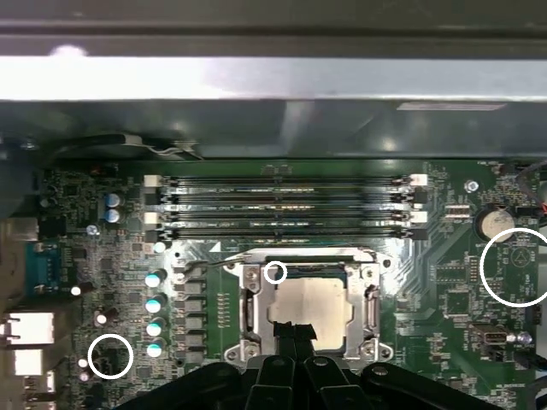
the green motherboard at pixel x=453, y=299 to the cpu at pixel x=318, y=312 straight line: 0.087 meters.
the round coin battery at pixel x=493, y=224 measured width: 0.024 meters.
